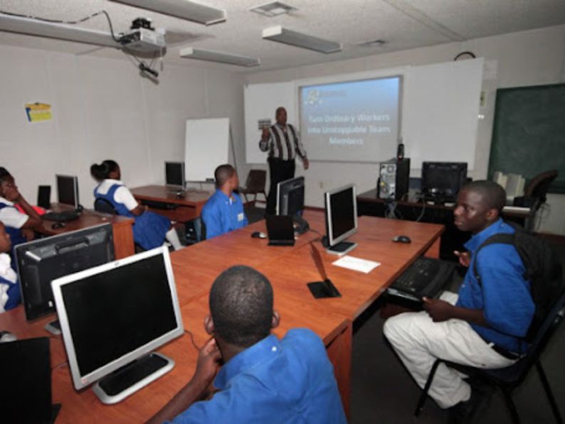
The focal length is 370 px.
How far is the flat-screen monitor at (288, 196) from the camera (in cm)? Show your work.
Edges: (294, 177), (294, 217)
Physical span ≈ 32.9 cm
Apparent span = 217 − 177 = 40 px
Distance from the camera = focal length × physical span / apparent span = 370 × 32.9 / 40 = 304.3 cm
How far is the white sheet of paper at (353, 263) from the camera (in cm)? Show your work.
Edges: (332, 263), (380, 264)
Physical span ≈ 30.7 cm
Apparent span = √((380 − 332)² + (264 − 263)²) = 48 px
Distance from the camera = focal length × physical span / apparent span = 370 × 30.7 / 48 = 236.6 cm
